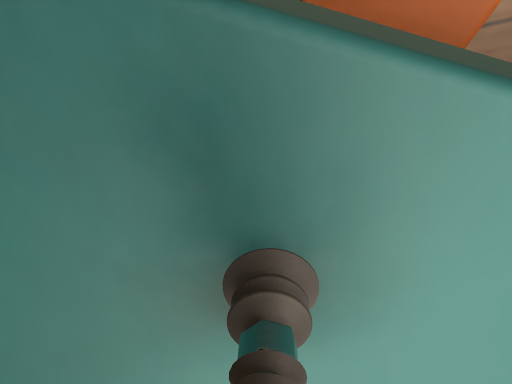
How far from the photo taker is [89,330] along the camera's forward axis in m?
0.133

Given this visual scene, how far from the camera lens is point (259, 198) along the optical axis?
0.363 feet

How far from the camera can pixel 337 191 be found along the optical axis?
0.109 metres

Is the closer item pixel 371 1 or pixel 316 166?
pixel 316 166

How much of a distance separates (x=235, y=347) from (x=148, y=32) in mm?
87

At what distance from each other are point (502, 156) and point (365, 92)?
34 mm

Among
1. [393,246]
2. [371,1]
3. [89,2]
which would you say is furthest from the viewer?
[371,1]

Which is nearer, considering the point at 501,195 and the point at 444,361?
the point at 501,195

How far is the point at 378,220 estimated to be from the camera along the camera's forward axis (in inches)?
4.42

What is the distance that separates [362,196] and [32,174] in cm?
7.6

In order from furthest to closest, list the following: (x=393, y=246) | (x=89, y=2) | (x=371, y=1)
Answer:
(x=371, y=1), (x=393, y=246), (x=89, y=2)

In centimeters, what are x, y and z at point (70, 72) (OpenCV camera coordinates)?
(-3.8, -2.5, 9.8)

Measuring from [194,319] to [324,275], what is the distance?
0.038 metres

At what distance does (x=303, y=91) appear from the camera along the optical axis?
0.322 feet

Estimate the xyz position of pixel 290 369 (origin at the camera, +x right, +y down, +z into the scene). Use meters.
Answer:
(0.007, 0.035, 0.094)

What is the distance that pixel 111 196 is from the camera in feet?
0.367

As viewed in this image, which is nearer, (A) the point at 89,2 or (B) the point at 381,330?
(A) the point at 89,2

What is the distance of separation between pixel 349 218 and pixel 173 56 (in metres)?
0.054

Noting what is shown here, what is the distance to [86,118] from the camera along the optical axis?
0.103 metres

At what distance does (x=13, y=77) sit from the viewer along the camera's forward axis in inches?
3.89

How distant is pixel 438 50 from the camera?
4.14 inches

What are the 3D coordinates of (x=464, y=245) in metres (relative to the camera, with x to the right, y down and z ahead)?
(0.050, 0.013, 0.115)

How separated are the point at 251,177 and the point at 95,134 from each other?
36 millimetres
